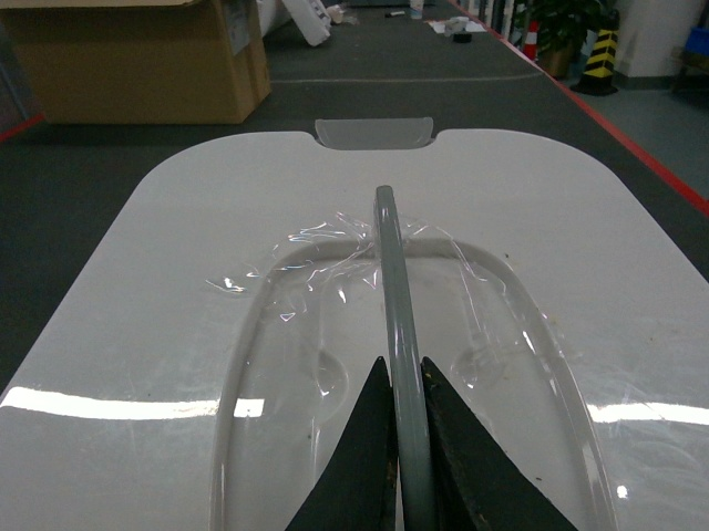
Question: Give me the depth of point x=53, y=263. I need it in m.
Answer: 0.578 m

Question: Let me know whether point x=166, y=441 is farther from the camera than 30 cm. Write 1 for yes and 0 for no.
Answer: 0

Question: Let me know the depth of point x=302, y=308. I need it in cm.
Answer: 15.5 cm

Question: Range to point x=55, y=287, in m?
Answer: 0.530 m

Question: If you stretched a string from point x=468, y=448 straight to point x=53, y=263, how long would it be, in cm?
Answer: 66.0 cm

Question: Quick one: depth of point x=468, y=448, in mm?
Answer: 71 mm

